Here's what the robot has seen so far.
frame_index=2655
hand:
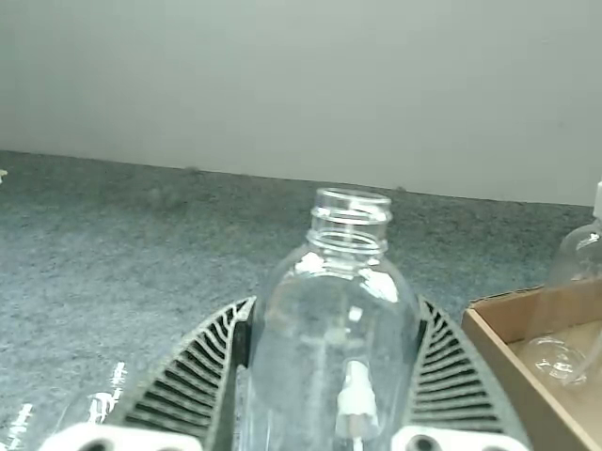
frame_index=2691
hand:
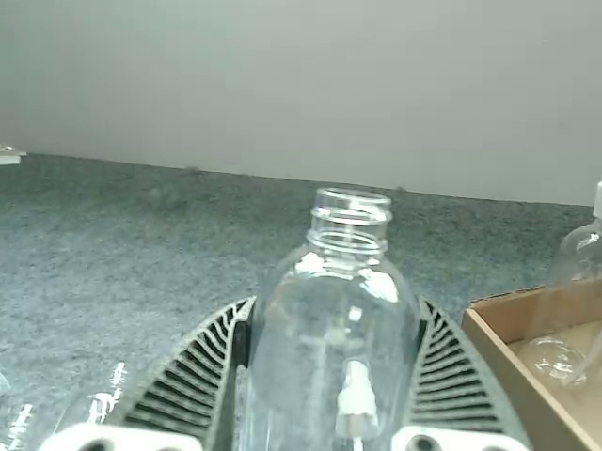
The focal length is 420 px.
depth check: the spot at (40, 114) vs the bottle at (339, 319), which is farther Checking the spot at (40, 114) against the bottle at (339, 319), the farther from the camera turns out to be the spot at (40, 114).
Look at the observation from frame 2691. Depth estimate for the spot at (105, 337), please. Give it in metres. The spot at (105, 337) is at a depth of 0.286 metres.
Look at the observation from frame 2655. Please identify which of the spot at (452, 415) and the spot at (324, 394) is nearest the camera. Between the spot at (452, 415) and the spot at (324, 394), the one that comes first in depth is the spot at (452, 415).
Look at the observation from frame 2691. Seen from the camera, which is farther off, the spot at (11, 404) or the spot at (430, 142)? Depth comparison of the spot at (11, 404) and the spot at (430, 142): the farther is the spot at (430, 142).
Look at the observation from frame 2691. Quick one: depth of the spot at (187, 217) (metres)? From where the picture was taken, the spot at (187, 217) is about 0.422 metres away.
